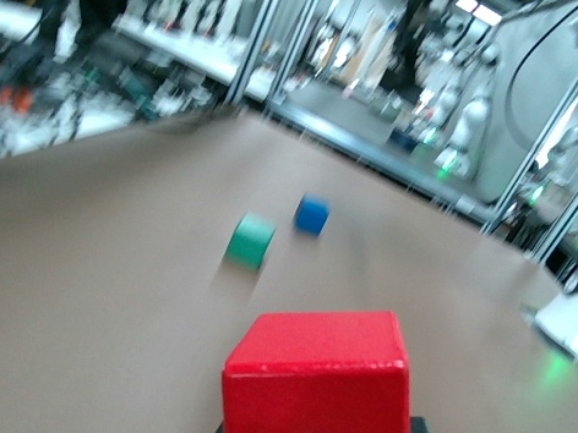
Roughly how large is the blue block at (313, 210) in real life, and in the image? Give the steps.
Actual size ≈ 6.7 cm
Edges: (304, 232), (318, 199)
Size in the image = √((318 − 304)² + (232 − 199)²) = 36 px
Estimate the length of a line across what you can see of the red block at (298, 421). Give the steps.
Actual size ≈ 4.5 cm
Edges: (224, 422), (408, 420)
Size in the image = √((408 − 224)² + (422 − 420)²) = 184 px
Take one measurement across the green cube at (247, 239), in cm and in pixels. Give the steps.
Actual size ≈ 4.9 cm
Edges: (234, 234), (267, 247)
Size in the image = √((267 − 234)² + (247 − 234)²) = 35 px
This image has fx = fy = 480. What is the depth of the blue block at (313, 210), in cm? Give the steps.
Depth = focal length × actual size / size in the image = 480 × 6.7 / 36 = 89.3 cm
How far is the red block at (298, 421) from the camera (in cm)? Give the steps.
Depth = focal length × actual size / size in the image = 480 × 4.5 / 184 = 11.7 cm
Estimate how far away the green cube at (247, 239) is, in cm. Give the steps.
Depth = focal length × actual size / size in the image = 480 × 4.9 / 35 = 67.2 cm
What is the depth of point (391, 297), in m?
0.828
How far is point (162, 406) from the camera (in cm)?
39.6
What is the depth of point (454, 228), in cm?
163.1
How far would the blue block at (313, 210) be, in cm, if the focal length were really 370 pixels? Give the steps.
Depth = focal length × actual size / size in the image = 370 × 6.7 / 36 = 68.9 cm
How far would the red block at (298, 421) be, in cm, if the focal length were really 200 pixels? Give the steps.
Depth = focal length × actual size / size in the image = 200 × 4.5 / 184 = 4.9 cm
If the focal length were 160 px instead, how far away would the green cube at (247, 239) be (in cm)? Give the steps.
Depth = focal length × actual size / size in the image = 160 × 4.9 / 35 = 22.4 cm
